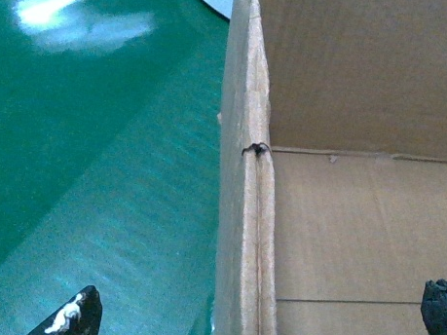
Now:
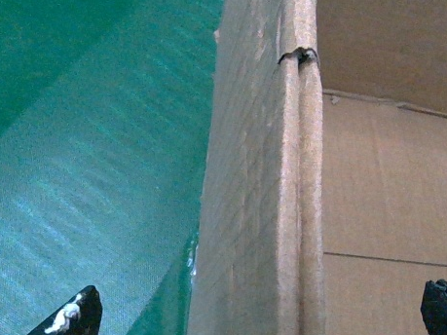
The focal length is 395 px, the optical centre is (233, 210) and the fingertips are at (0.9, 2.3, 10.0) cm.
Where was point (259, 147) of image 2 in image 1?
[236, 217]
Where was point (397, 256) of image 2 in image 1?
[409, 299]
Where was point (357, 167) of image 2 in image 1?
[360, 217]
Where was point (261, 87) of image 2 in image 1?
[238, 169]
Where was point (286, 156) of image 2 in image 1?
[246, 224]
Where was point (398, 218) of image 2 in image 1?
[406, 262]
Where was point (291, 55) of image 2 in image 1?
[249, 149]
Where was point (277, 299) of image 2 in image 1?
[241, 329]
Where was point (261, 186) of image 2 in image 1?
[237, 246]
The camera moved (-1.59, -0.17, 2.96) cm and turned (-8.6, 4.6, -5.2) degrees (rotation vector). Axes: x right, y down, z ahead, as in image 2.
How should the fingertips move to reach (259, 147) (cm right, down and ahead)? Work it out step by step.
Same point in image 1: (236, 217)
Lens distortion: small
Without the rotation = (236, 217) rotated by (8.6, -4.6, 5.2) degrees = (206, 156)
Parallax in x = 206 - 259 = -53 px
Pixels from centre = 206 - 233 = -27 px
Depth = (focal length · move right - pixels from centre · move ahead) / parallax = (395 · (-1.59) - (-27) · 2.96) / (-53) = (-628.05 - (-79.92)) / (-53) = -548.13 / (-53) = 10.3 cm
Right of the camera = (x - centre x) · depth / focal length = (259 - 233) · 10.3 / 395 = 0.7 cm
Down from the camera = (y - centre y) · depth / focal length = (147 - 210) · 10.3 / 395 = -1.6 cm
Offset = (right, down, depth) - fingertips = (0.7, -1.6, 10.3) - (0.9, 2.3, 10.0) = (-0.2, -3.9, 0.3) cm
Between the fingers? no
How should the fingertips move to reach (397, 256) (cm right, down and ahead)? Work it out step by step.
Same point in image 1: (409, 299)
Lens distortion: small
Without the rotation = (409, 299) rotated by (8.6, -4.6, 5.2) degrees = (363, 250)
Parallax in x = 363 - 397 = -34 px
Pixels from centre = 363 - 233 = 130 px
Depth = (focal length · move right - pixels from centre · move ahead) / parallax = (395 · (-1.59) - 130 · 2.96) / (-34) = (-628.05 - 384.8) / (-34) = -1012.85 / (-34) = 29.8 cm
Right of the camera ≈ 12.5 cm
Down from the camera ≈ 3.5 cm
Offset = (right, down, depth) - fingertips = (12.5, 3.5, 29.8) - (0.9, 2.3, 10.0) = (11.6, 1.2, 19.8) cm
Between the fingers? no
